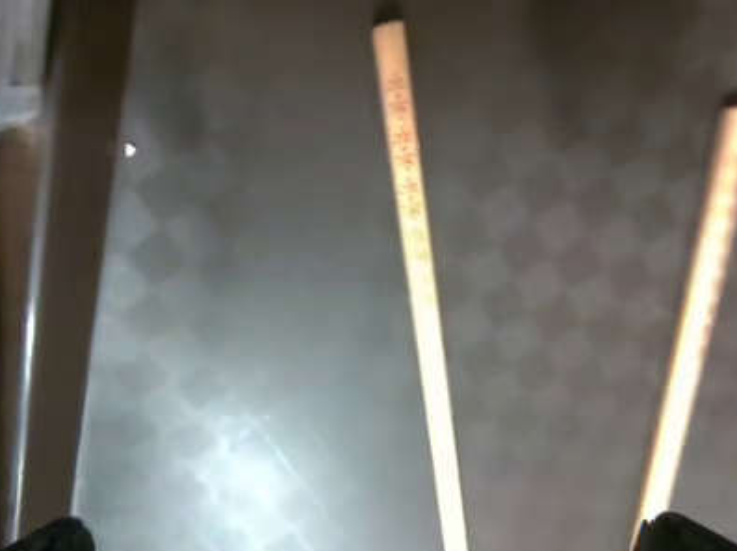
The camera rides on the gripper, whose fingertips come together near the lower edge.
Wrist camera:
Operator: Still short of the checkered tray near (x=229, y=334) after the jaws advance 0.2 meters straight ahead?
Robot: no
Operator: How much lateral travel brings the tool tip in line with the checkered tray near (x=229, y=334)?
Robot: left: 0.037 meters
